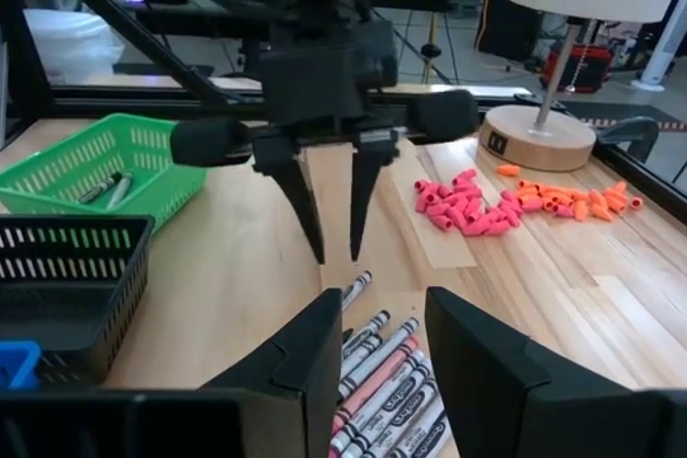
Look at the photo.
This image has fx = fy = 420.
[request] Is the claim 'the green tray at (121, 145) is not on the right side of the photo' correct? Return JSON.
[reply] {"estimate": "yes"}
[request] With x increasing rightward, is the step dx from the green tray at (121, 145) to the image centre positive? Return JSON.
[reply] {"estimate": "yes"}
